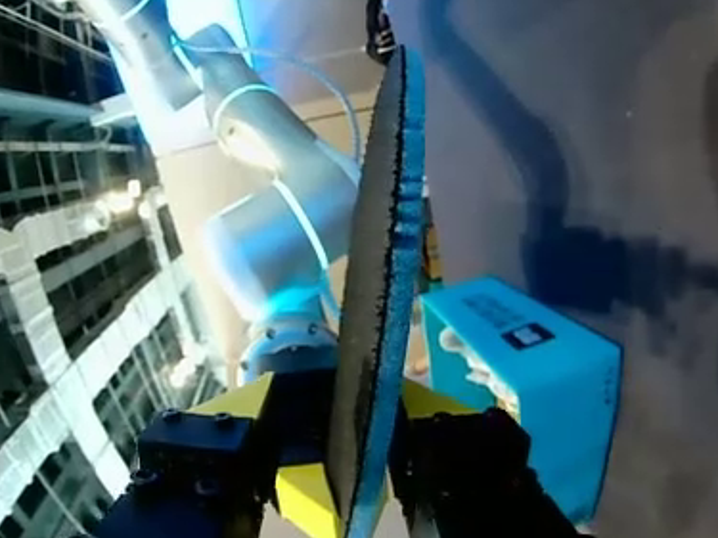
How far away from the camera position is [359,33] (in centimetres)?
192.3

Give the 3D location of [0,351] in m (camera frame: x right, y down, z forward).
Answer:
(-4.248, 1.170, 3.391)

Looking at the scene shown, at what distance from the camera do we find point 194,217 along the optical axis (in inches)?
91.08

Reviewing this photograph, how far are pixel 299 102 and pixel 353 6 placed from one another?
2.040 feet

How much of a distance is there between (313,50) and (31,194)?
15.525 feet

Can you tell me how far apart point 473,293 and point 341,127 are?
180.5 centimetres

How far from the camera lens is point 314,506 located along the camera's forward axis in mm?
127

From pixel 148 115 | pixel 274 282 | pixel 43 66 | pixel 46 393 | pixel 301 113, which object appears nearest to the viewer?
pixel 274 282

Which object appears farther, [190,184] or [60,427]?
[60,427]

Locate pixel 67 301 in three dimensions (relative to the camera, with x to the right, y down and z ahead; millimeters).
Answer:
(-4079, 585, 4657)

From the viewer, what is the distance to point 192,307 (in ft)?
21.17

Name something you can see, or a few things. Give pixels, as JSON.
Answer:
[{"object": "insole", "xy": [376, 330]}]

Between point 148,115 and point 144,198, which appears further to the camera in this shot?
point 144,198

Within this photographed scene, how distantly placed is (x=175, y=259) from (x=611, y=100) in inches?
269.39

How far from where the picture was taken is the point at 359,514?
0.307 feet

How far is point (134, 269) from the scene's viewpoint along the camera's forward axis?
20.086 ft

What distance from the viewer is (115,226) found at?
5596 mm

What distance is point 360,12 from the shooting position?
1.86 m
